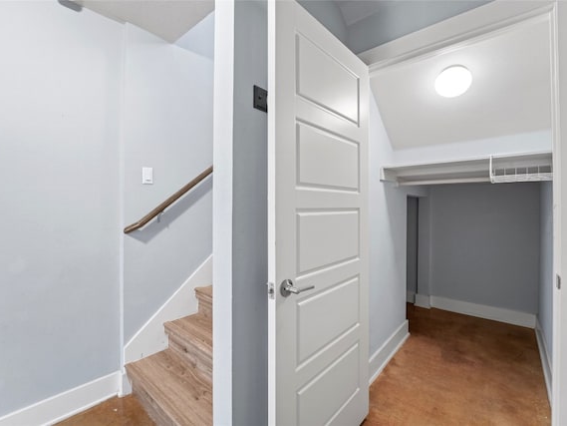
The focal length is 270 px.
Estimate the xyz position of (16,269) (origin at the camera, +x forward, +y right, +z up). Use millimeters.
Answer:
(1431, -1440, -306)

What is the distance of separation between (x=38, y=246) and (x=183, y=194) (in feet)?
2.91

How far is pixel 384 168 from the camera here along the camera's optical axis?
209 centimetres

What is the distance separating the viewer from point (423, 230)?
3443mm

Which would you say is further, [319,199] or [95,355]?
[95,355]

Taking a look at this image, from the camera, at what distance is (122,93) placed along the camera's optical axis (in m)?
1.80

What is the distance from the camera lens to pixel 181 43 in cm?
207

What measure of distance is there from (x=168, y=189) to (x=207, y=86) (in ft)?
3.04

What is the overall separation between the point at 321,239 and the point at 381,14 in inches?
58.4

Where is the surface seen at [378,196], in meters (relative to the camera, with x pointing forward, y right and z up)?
(2.07, 0.71, 0.13)

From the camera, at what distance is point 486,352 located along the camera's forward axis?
7.69ft

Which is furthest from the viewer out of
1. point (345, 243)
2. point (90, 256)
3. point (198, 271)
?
point (198, 271)

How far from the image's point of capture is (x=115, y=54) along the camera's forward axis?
5.81 feet

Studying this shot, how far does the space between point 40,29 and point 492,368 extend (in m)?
3.73

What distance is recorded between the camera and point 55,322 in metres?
1.55

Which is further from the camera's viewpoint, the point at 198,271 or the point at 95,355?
the point at 198,271

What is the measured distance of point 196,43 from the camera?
2176mm

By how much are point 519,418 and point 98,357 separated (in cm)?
255

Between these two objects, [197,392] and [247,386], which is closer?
[247,386]

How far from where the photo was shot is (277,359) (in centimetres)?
98

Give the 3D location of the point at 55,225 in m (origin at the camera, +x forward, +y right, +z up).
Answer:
(1.56, -1.33, -0.08)

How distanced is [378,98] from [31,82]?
7.16 feet

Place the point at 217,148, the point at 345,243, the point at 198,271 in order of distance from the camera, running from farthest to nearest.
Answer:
the point at 198,271
the point at 345,243
the point at 217,148
